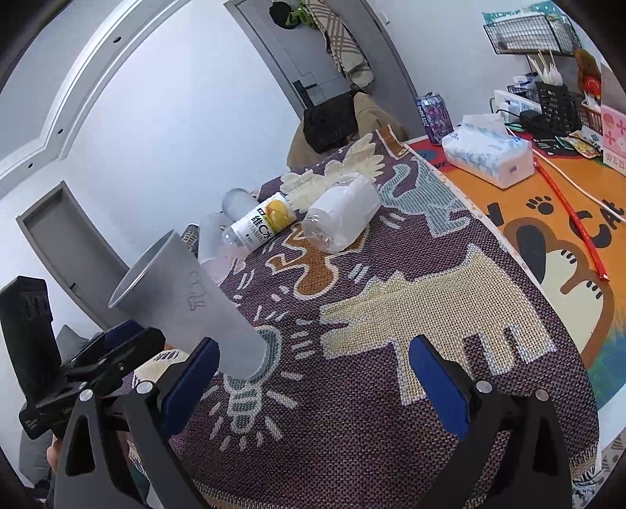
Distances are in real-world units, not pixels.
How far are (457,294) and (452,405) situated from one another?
0.134m

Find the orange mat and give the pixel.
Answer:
(547, 219)

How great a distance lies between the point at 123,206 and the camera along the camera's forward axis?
1877mm

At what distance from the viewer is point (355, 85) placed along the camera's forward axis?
125.1 cm

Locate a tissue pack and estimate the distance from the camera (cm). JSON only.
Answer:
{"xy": [491, 154], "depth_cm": 22.4}

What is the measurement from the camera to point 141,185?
5.794 ft

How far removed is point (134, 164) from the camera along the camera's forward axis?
1.622m

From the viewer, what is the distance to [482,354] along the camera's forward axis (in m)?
0.133

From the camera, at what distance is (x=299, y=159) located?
3.515ft

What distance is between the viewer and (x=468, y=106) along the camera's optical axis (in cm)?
82.5

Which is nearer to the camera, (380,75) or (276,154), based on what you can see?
(380,75)

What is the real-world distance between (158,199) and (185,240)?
6.200 ft

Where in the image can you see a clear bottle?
[342,217]

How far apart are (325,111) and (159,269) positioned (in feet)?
3.419

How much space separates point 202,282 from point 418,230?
9.18 inches

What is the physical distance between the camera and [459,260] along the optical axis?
7.84 inches

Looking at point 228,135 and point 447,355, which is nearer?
point 447,355

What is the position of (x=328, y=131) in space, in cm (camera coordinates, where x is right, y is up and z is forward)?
(7.0, 59.5, 92.3)

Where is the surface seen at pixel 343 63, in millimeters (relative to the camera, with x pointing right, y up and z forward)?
(197, 1324, 1121)

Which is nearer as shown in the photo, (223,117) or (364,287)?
(364,287)

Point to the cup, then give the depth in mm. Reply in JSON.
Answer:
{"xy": [187, 297], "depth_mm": 157}
